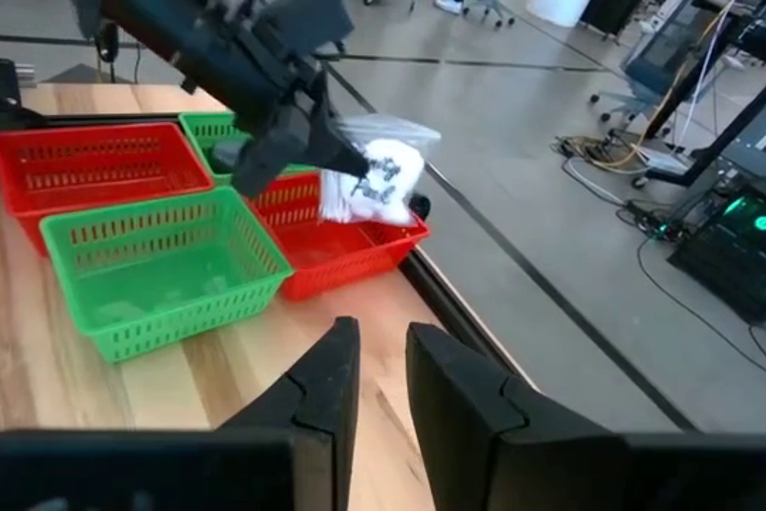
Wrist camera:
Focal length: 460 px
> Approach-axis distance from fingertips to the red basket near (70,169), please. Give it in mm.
329 mm
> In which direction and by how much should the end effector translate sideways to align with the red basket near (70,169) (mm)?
left: 260 mm
